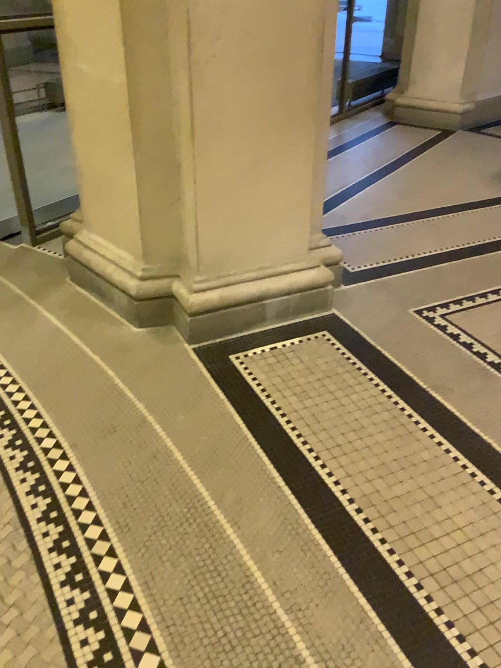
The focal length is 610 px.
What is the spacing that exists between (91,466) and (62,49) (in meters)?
1.78

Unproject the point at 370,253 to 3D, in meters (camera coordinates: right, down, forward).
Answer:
(0.68, -0.45, 3.43)

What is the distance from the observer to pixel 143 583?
1.63 m

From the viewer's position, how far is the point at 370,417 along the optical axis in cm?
222

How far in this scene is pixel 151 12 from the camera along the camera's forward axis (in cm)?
215

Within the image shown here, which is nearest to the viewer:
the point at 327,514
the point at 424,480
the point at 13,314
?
the point at 327,514

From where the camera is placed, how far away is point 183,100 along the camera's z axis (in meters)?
2.28

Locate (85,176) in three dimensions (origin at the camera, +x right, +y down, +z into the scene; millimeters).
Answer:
(-767, -736, 2808)

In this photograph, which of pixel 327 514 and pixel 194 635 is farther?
pixel 327 514

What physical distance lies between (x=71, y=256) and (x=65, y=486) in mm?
1504

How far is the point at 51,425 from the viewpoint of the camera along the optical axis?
2.15 meters

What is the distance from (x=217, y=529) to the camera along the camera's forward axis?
5.85ft

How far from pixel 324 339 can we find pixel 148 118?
1165 millimetres

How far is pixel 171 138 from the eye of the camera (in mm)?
2417

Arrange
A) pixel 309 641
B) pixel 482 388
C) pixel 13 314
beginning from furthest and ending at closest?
pixel 13 314 > pixel 482 388 > pixel 309 641

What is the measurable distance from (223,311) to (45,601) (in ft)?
4.55

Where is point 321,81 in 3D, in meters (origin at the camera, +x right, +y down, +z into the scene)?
(0.28, -1.00, 2.39)

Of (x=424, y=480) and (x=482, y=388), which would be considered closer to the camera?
(x=424, y=480)

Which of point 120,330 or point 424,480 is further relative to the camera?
point 120,330

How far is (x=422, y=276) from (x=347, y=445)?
4.67 ft

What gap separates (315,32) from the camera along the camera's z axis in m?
2.27

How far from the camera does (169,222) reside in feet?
8.57

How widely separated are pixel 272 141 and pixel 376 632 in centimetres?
177
